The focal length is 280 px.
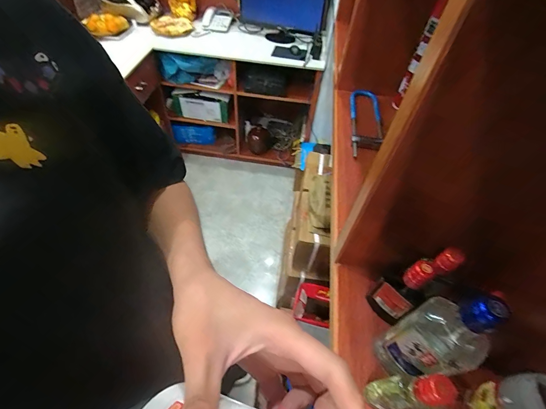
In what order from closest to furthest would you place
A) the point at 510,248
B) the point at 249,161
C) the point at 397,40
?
the point at 510,248
the point at 397,40
the point at 249,161

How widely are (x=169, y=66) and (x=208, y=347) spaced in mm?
1808

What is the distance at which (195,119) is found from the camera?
6.417 ft

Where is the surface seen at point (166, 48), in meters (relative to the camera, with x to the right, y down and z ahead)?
(-0.648, -0.948, 1.726)

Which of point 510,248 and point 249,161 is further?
point 249,161

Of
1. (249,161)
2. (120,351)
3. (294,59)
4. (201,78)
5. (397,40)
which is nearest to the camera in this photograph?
(120,351)

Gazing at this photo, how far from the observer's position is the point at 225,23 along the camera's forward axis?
1793 mm

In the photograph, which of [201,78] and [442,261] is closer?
[442,261]

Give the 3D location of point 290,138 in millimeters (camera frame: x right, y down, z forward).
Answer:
(136, -519, 2226)

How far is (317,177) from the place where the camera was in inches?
40.37

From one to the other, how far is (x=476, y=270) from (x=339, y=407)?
408mm

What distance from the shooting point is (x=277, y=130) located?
2.30m

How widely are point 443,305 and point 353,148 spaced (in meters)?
0.51

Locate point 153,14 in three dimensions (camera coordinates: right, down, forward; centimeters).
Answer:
(-73.4, -116.4, 173.8)

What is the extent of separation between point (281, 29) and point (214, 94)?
0.57 m

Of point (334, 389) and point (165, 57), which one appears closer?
point (334, 389)

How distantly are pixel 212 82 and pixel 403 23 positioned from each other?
1.27 meters

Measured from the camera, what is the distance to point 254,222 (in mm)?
1902

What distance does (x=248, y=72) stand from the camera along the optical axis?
5.685 feet

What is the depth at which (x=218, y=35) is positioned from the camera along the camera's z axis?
1.81 m

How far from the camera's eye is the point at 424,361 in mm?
342

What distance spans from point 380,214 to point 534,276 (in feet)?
0.72

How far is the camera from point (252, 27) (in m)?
1.78
